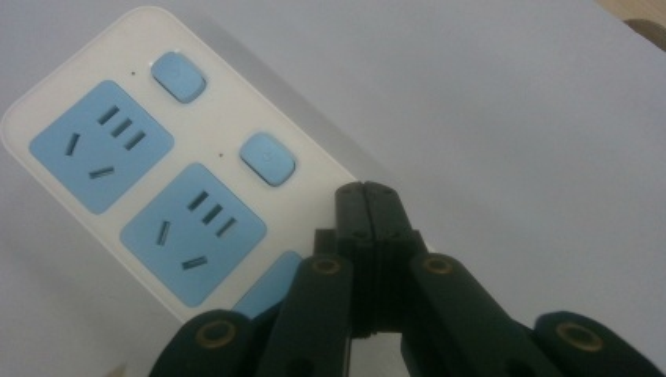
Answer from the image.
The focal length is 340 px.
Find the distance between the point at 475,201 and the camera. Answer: 0.147 metres
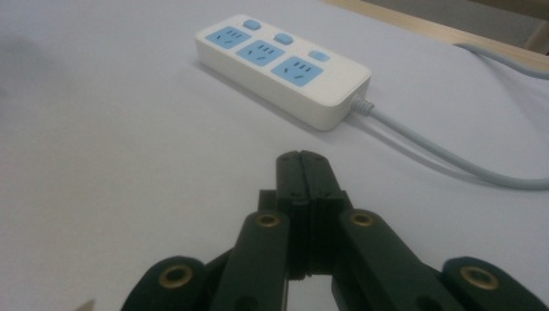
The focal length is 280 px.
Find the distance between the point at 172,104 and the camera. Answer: 0.254 metres
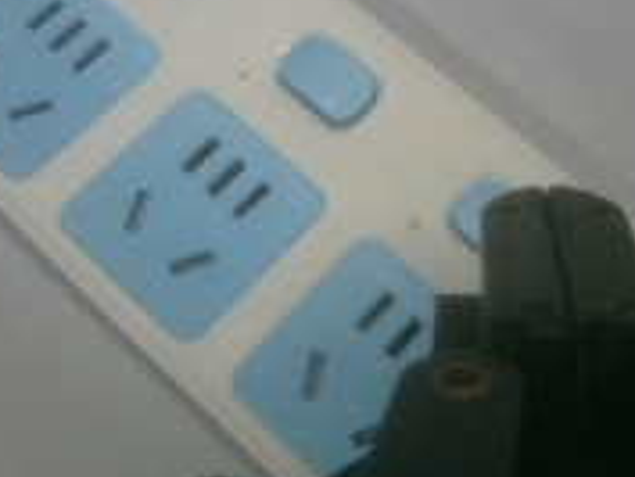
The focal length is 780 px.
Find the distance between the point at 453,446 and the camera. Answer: 0.063 metres
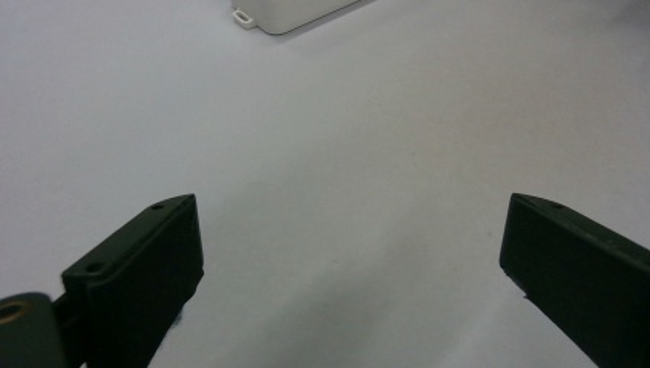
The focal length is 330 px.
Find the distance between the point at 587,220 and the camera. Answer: 0.075 metres
